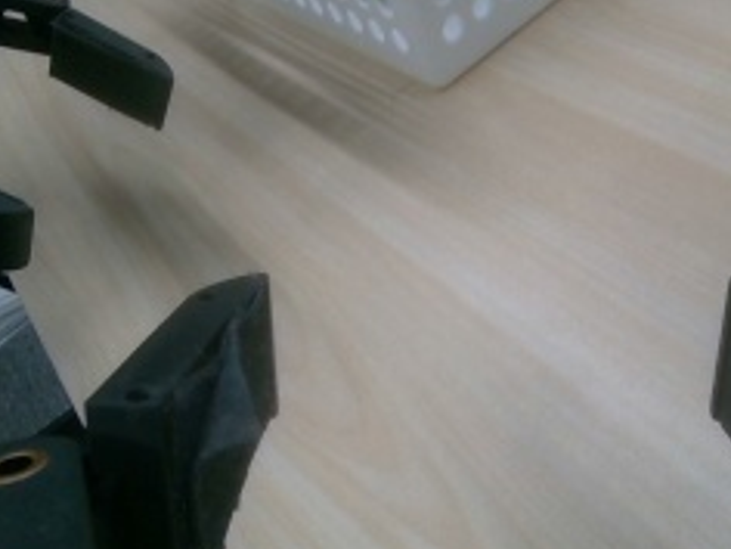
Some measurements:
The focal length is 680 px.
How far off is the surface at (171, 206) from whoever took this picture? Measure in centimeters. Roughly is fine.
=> 28 centimeters
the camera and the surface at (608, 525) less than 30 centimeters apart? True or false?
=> True
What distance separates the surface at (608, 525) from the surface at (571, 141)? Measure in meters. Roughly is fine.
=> 0.13 meters
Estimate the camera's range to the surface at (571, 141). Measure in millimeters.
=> 218 millimeters
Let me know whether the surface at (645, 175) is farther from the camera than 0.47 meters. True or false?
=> False
